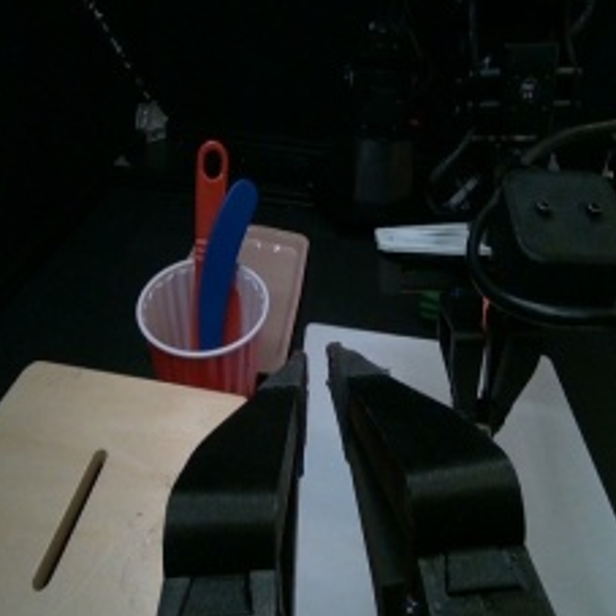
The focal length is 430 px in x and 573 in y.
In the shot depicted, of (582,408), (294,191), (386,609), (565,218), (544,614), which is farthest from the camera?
(294,191)

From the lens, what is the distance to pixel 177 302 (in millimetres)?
362

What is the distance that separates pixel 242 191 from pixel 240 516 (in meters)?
0.29

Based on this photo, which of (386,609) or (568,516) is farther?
(568,516)

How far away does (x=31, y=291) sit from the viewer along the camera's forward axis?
20.11 inches

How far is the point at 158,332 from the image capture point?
342mm

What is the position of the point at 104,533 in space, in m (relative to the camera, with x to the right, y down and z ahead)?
(-0.097, 0.080, 0.201)

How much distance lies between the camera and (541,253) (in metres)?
0.18

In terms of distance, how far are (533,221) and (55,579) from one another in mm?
245

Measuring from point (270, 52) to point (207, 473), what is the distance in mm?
786

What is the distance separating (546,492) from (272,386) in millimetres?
344

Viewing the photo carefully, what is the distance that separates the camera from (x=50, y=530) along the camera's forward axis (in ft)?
0.66

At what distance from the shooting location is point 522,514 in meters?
0.07

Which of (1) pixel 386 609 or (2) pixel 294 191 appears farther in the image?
(2) pixel 294 191

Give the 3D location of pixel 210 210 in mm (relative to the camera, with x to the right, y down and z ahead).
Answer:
(-81, -61, 349)

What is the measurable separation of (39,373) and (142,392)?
67 millimetres

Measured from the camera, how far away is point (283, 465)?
81mm

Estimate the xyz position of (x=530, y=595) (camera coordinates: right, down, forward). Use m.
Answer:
(0.035, 0.034, 0.067)

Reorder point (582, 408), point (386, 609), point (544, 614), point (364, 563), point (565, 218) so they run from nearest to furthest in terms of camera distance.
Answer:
point (544, 614) < point (386, 609) < point (565, 218) < point (364, 563) < point (582, 408)

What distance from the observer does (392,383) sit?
0.11 m

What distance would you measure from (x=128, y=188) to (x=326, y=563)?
0.58m

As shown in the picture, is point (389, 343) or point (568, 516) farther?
point (389, 343)

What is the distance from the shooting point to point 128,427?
0.24m
